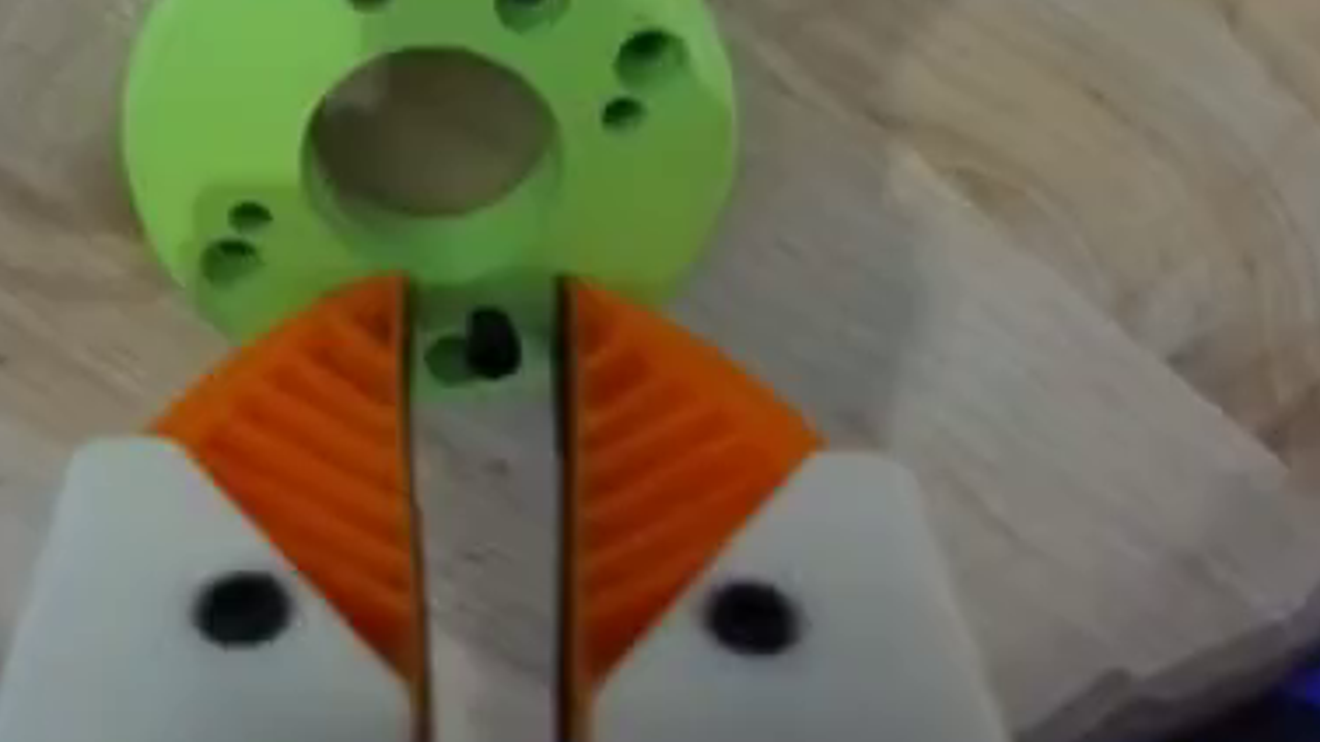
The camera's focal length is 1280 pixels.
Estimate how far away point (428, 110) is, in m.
0.200
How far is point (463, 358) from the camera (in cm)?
18.2
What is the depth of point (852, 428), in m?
0.245
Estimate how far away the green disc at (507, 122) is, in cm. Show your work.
Actual span ≈ 8.6 cm
Opposite edges: (145, 27), (730, 182)
Apparent span = √((730 - 145)² + (182 - 27)²) = 605 px
Distance from the camera = focal length × actual span / apparent span = 1280 × 8.6 / 605 = 18.2 cm
